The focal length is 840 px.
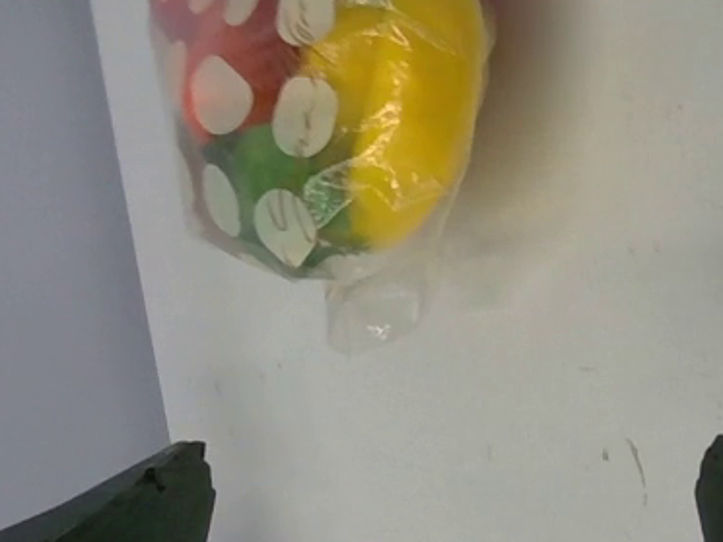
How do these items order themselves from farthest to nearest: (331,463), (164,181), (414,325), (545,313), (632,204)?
(164,181) → (331,463) → (414,325) → (545,313) → (632,204)

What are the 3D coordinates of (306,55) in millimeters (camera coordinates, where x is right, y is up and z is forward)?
(-18, 73, 296)

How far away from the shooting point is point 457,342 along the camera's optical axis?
15.92 inches

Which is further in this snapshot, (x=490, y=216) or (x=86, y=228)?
(x=86, y=228)

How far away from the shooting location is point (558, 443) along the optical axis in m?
0.350

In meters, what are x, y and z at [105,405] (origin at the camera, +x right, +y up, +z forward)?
(-0.258, -0.137, 0.875)

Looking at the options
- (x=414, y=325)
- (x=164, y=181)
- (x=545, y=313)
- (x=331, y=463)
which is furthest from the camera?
(x=164, y=181)

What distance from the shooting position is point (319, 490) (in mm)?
556

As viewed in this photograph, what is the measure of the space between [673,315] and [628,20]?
0.346 feet

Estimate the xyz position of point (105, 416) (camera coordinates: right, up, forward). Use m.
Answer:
(-0.258, -0.149, 0.875)

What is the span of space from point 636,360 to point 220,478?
0.497m

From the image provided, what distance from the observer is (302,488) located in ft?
1.902

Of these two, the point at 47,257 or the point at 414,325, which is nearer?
the point at 414,325

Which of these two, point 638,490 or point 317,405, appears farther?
point 317,405

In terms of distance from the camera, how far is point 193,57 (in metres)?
0.357

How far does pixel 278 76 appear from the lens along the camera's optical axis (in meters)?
0.310

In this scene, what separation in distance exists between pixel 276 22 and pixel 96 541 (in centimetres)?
23.8

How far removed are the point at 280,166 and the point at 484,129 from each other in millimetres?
102

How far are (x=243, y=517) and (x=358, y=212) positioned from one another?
46.8cm

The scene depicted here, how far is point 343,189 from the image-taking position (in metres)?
0.290

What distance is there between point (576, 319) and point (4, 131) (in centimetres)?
66.4

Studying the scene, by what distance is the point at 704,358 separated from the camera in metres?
0.281

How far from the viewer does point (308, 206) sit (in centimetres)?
30.4
